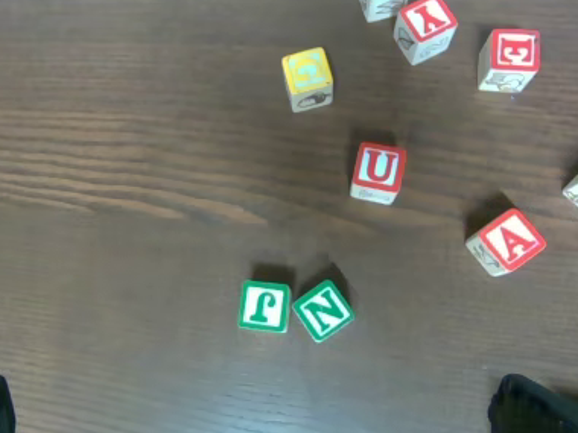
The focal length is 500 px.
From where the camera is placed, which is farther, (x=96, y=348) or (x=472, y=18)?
(x=472, y=18)

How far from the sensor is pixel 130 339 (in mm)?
343

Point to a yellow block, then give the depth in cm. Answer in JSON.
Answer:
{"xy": [308, 79], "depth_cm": 34.7}

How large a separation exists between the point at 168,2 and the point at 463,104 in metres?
0.25

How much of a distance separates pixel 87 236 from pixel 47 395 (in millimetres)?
119

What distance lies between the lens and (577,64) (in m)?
0.37

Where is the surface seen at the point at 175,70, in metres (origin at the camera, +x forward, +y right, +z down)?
(0.389, -0.091, -0.116)

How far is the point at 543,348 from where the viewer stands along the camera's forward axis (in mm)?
326

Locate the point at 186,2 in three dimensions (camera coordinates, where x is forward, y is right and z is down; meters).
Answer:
(0.403, -0.085, -0.176)

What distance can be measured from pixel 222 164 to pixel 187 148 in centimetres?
3.1

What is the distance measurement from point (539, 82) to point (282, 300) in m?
0.24

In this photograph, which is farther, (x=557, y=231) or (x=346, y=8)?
(x=346, y=8)

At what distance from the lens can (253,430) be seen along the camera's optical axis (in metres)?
0.32

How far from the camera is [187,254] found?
354mm

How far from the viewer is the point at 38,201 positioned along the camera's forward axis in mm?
372

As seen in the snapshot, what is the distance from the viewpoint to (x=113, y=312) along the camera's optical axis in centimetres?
34.8

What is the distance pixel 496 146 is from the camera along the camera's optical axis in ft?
1.18

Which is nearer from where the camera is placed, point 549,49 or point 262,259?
point 262,259
